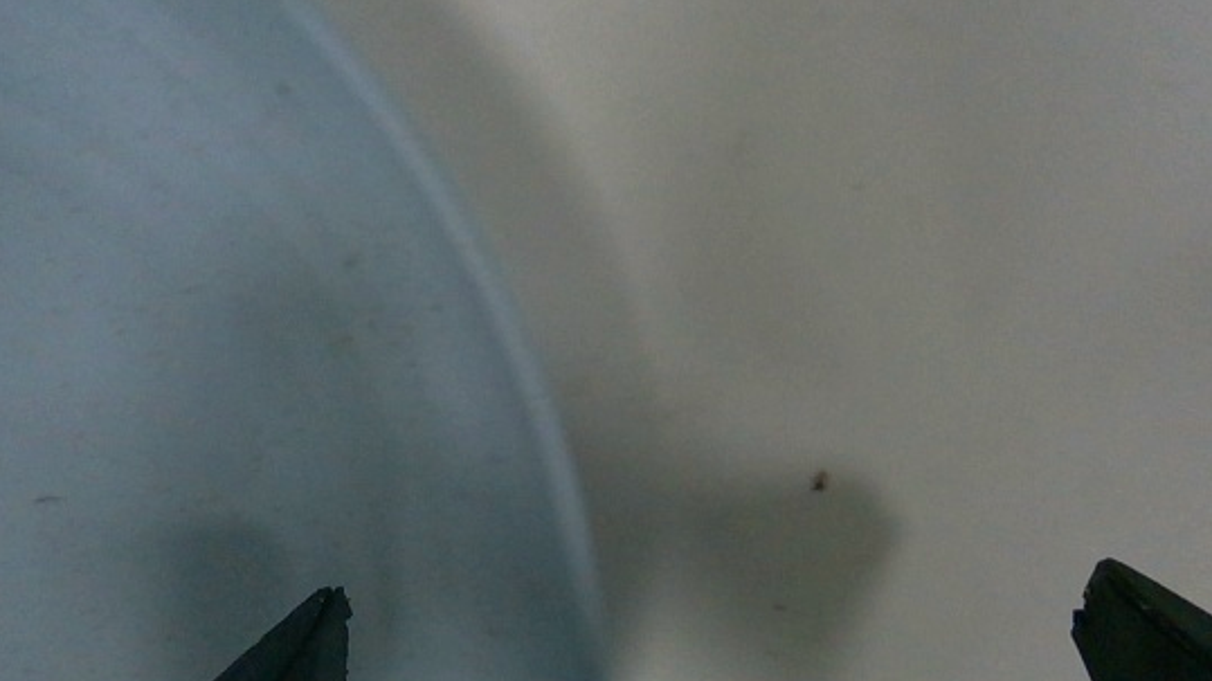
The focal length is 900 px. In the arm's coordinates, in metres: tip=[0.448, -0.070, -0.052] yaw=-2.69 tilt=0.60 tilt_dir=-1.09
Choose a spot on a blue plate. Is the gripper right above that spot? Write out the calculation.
Blue plate: pixel (210, 376)
Spot straight below the gripper: (664, 570)
Offset right in the picture ≈ -0.058 m
Offset up in the picture ≈ 0.025 m
Picture right, in the arm's axes = (cos(yaw), sin(yaw)) = (cos(-2.69), sin(-2.69)) = (-0.900, -0.436)
Picture up, in the arm's axes = (-sin(yaw), cos(yaw)) = (0.436, -0.900)
Move = offset right * picture right + offset up * picture up = -0.058 * (-0.900, -0.436) + 0.025 * (0.436, -0.900) = (0.063, 0.003) m
Goal = tip + move = (0.448, -0.070) + (0.063, 0.003) = (0.511, -0.067) m
Length of the move = sqrt(0.063^2 + 0.003^2) = 0.063 m
Lined up (within 0.02 m)? 0.063 >= 0.02, so no
